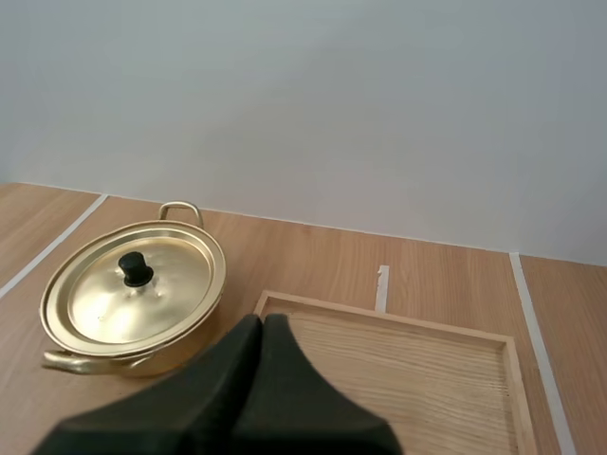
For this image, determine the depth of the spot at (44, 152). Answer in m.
0.564 metres
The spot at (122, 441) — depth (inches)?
1.6 inches
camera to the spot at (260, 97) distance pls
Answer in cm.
42.3 centimetres
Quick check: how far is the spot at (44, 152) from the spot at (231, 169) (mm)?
313 millimetres
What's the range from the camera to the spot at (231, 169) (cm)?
50.2 centimetres
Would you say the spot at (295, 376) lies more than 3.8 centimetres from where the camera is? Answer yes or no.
Yes
